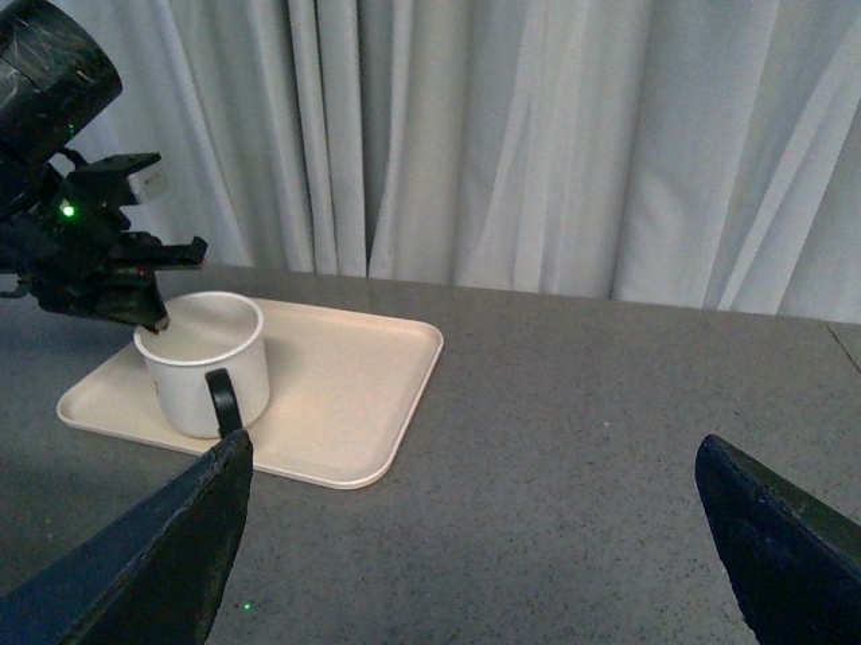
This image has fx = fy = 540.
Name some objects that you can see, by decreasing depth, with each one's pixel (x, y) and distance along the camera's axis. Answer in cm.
- beige tray: [346, 387]; 49.8 cm
- white curtain: [704, 153]; 49.7 cm

